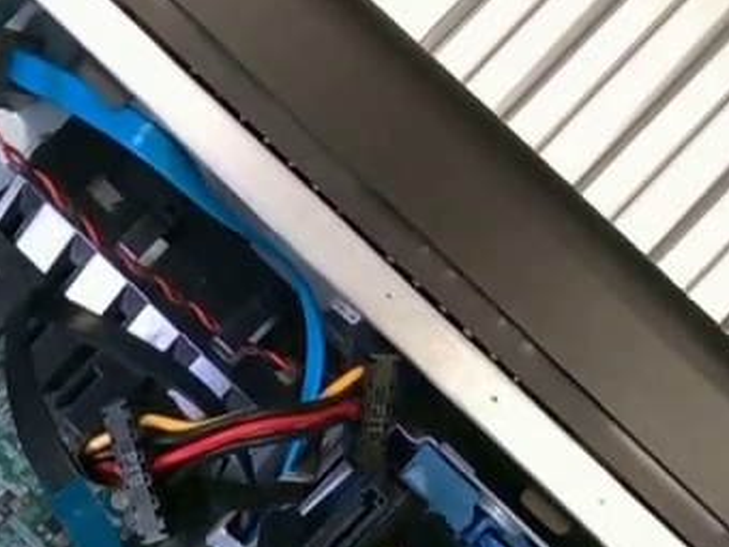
Please report the distance between the lens and the spot at (236, 417). [centimetres] Reply in plain English.
As far as I can tell, the spot at (236, 417) is 14.1 cm from the camera.
If I'm looking through this camera, how far away is the spot at (350, 395)? [centimetres] Reply in plain English.
The spot at (350, 395) appears at a camera distance of 16.3 cm.
How much more remote from the camera is the spot at (502, 80) than the spot at (485, 151)? [centimetres] Reply in plain English.
How much farther the spot at (502, 80) is than the spot at (485, 151) from the camera: 18.4 cm.
Judge whether the spot at (352, 11) lies more than 12 cm away from the camera.
Yep
Depth to the spot at (226, 194), please. [centimetres] Reply in plain English.
Looking through the camera, the spot at (226, 194) is about 17.7 cm away.
What's the z-distance of the spot at (395, 363) from the camera? [centimetres] Reply in plain English.
The range from the camera to the spot at (395, 363) is 16.6 cm.
